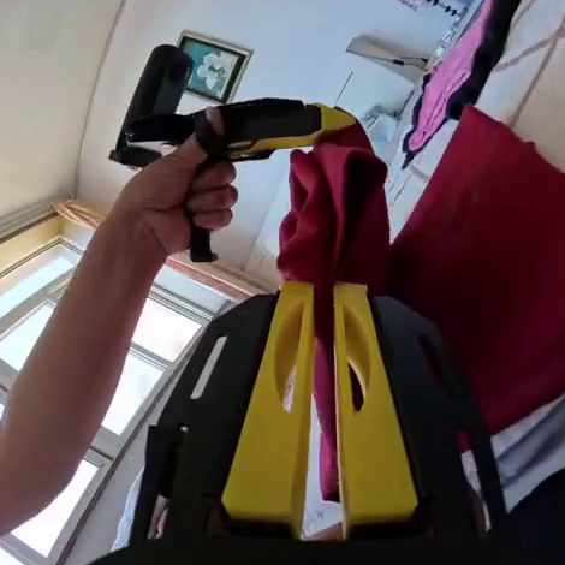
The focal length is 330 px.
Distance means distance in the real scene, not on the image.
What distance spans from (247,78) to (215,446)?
8.685ft

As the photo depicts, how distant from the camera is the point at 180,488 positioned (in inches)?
2.31

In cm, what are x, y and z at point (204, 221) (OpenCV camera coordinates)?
(-6.2, -4.9, 26.6)

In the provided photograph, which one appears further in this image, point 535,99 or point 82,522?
point 82,522

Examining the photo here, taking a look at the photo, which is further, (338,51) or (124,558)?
(338,51)

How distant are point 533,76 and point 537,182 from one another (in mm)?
157

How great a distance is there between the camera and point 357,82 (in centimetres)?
203.4

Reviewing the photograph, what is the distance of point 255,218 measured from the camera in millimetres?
2655

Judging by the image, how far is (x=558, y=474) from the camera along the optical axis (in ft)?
0.464

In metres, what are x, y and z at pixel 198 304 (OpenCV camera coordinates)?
(-0.706, 0.176, 2.795)

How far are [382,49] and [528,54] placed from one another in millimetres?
2148

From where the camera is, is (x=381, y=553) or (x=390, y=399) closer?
(x=381, y=553)

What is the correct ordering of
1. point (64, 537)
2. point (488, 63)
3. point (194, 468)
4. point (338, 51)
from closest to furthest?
1. point (194, 468)
2. point (488, 63)
3. point (64, 537)
4. point (338, 51)

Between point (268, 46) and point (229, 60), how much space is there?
309mm

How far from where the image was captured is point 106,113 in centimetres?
255.0

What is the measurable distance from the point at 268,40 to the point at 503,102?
7.776 feet

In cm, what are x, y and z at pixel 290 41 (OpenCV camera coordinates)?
(0.5, -167.2, 203.2)

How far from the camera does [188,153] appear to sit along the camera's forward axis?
23.5 centimetres

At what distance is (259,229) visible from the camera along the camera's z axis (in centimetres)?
268.3

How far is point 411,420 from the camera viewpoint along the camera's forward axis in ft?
0.221

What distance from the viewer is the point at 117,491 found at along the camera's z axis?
130.8 centimetres

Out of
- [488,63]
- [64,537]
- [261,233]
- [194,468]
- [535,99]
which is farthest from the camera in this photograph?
[261,233]

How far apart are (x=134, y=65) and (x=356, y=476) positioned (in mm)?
3127
